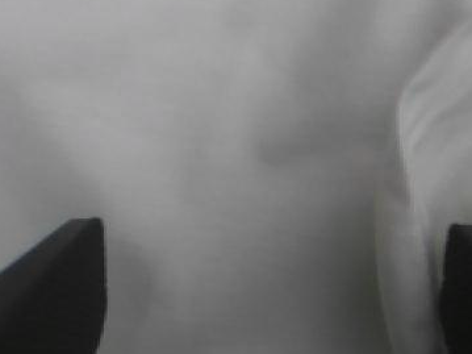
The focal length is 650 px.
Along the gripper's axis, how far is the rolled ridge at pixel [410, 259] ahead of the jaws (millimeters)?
15
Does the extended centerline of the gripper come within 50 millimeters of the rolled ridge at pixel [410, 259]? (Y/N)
Y
